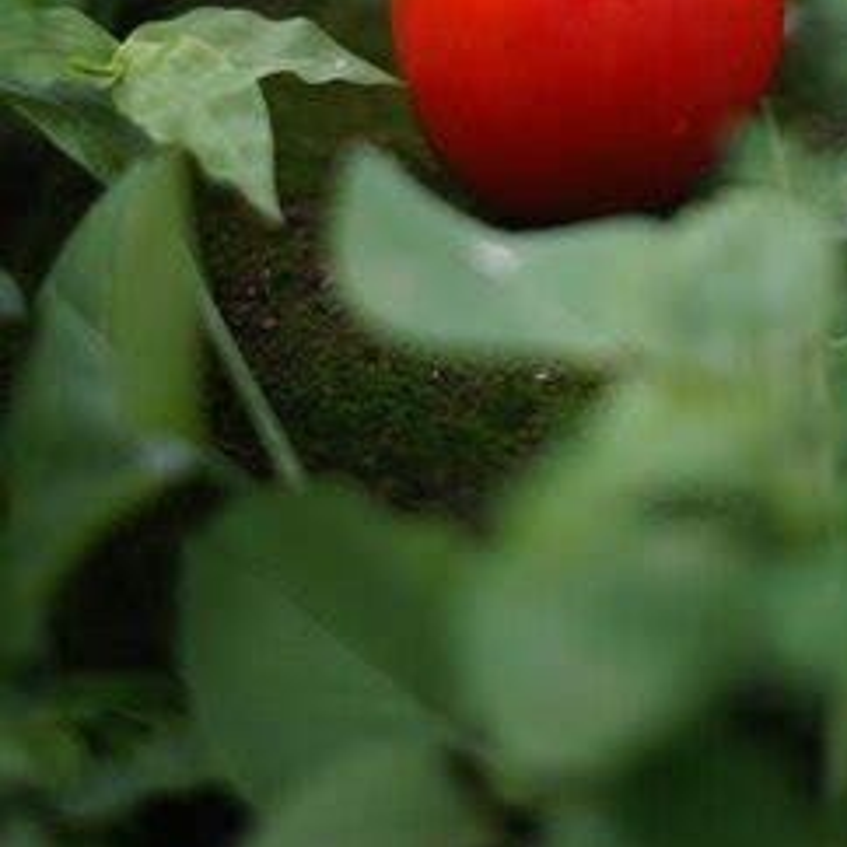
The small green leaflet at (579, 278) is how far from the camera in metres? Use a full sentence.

Measured from the camera, the small green leaflet at (579, 278) is 0.464 m away.

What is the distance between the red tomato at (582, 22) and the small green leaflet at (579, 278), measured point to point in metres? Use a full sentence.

The real-world distance between the red tomato at (582, 22) and the small green leaflet at (579, 278) is approximately 0.117 m.

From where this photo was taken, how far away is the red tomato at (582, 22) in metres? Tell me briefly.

The depth of the red tomato at (582, 22) is 0.577 m.

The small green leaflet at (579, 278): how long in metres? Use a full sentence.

The span of the small green leaflet at (579, 278) along its longest direction is 0.064 m.

